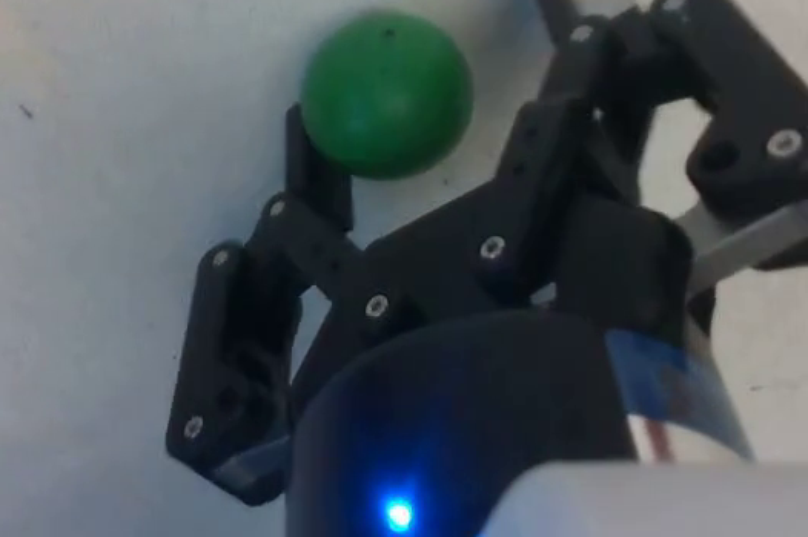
Measured across, the ball comes to 1.7 inches.
Along the camera's viewing axis, the ball is 8.7 inches out.
